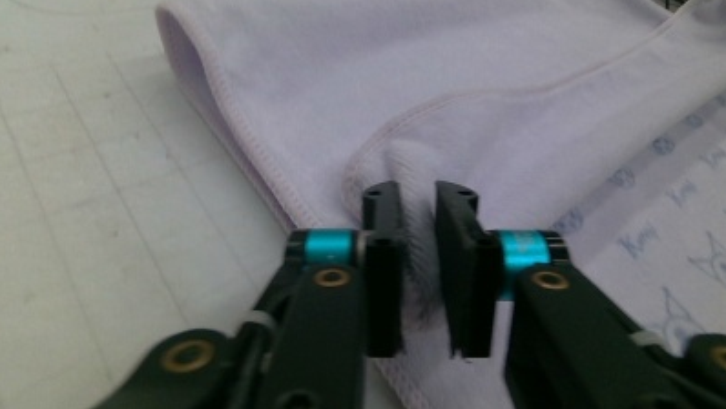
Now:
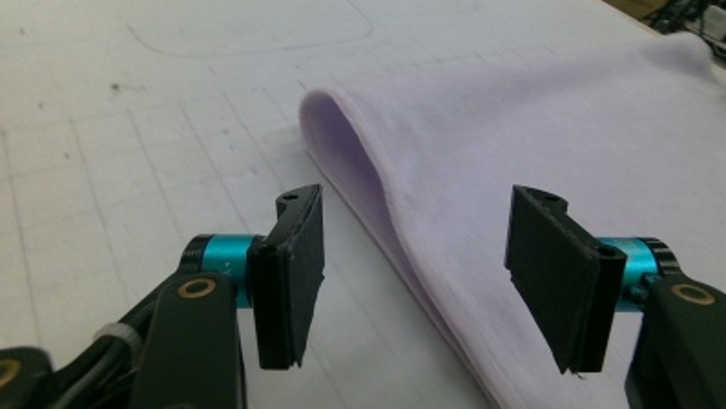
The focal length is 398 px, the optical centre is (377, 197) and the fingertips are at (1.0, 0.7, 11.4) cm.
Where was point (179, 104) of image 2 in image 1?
[52, 67]
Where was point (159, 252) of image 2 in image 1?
[12, 229]
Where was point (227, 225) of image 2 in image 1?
[100, 196]
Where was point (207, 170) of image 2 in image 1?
[79, 138]
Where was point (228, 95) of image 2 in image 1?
[114, 56]
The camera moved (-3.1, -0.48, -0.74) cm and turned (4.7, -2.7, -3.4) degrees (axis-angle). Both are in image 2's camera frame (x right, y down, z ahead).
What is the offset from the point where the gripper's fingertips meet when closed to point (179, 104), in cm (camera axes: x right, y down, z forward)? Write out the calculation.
In image 1: (52, 67)
Lens distortion: small
Without the rotation = (52, 67) rotated by (-4.7, 2.7, 3.4) degrees = (96, 89)
Shift in x = 96 - 179 = -83 px
Pixels from centre = 96 - 377 = -281 px
Depth = (focal length * move right - pixels from centre * move ahead) / shift = (398 * (-3.1) - (-281) * (-0.74)) / (-83) = (-1233.8 - 207.94) / (-83) = -1441.74 / (-83) = 17.4 cm
Right of the camera = (x - centre x) * depth / focal length = (179 - 377) * 17.4 / 398 = -8.7 cm
Down from the camera = (y - centre y) * depth / focal length = (104 - 197) * 17.4 / 398 = -4.1 cm
From the fingertips = (right, down, depth) - fingertips = (-8.7, -4.1, 17.4) - (1.0, 0.7, 11.4) = (-9.7, -4.8, 6.0) cm
Between the fingers? no
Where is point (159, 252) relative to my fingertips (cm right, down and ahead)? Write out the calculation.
In image 1: (12, 229)
Lens distortion: small
Without the rotation = (12, 229) rotated by (-4.7, 2.7, 3.4) degrees = (40, 240)
Shift in x = 40 - 159 = -119 px
Pixels from centre = 40 - 377 = -337 px
Depth = (focal length * move right - pixels from centre * move ahead) / shift = (398 * (-3.1) - (-337) * (-0.74)) / (-119) = (-1233.8 - 249.38) / (-119) = -1483.18 / (-119) = 12.5 cm
Right of the camera = (x - centre x) * depth / focal length = (159 - 377) * 12.5 / 398 = -6.8 cm
Down from the camera = (y - centre y) * depth / focal length = (252 - 197) * 12.5 / 398 = 1.7 cm
From the fingertips = (right, down, depth) - fingertips = (-6.8, 1.7, 12.5) - (1.0, 0.7, 11.4) = (-7.8, 1.0, 1.1) cm
Between the fingers? no
